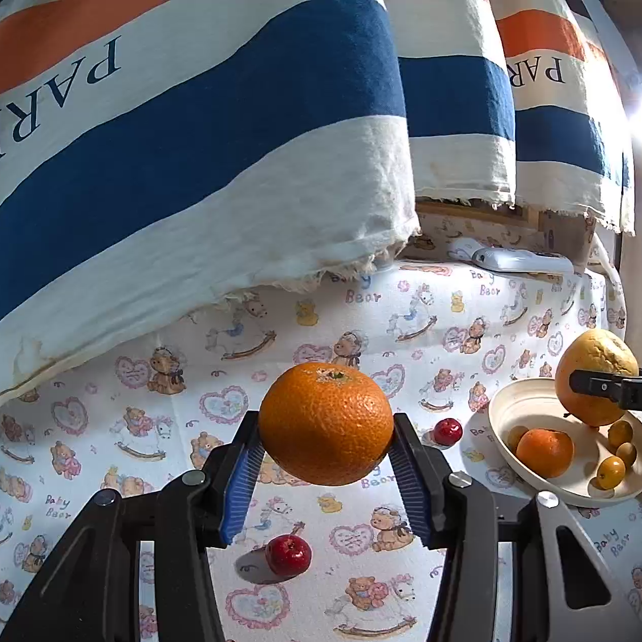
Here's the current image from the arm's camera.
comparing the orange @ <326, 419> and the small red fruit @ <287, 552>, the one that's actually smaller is the small red fruit.
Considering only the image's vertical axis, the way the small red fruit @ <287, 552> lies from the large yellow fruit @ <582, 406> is down.
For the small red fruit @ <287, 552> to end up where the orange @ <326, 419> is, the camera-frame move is 2.1 cm to the right, 9.5 cm up and 5.1 cm back.
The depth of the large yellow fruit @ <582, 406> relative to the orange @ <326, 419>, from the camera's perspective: farther.
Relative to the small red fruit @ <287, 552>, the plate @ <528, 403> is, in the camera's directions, 24.4 cm to the right, 4.8 cm up and 13.8 cm forward.
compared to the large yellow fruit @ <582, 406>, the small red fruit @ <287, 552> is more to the left in this shot.
